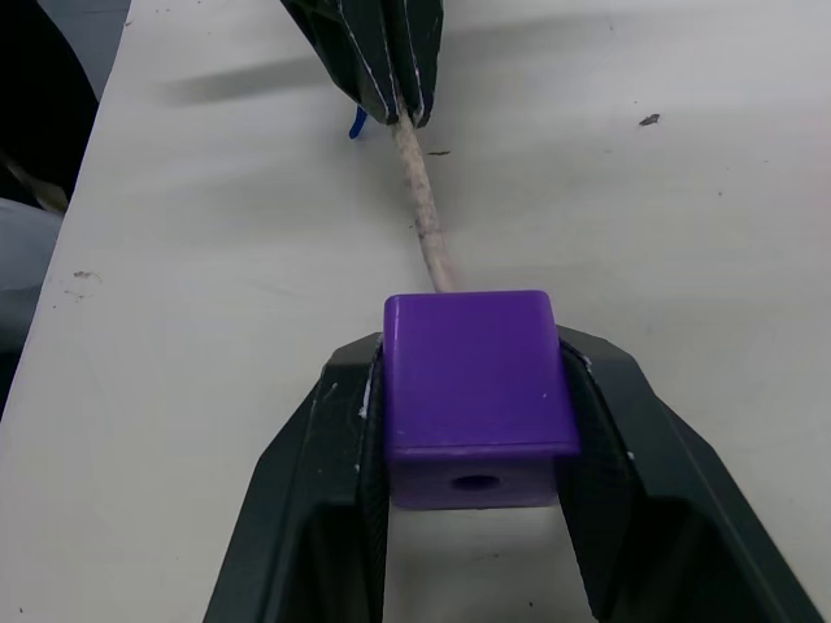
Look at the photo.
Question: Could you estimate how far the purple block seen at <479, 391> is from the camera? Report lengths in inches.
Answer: 2.9 in.

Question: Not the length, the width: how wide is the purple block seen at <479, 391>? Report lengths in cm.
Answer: 2.7 cm.

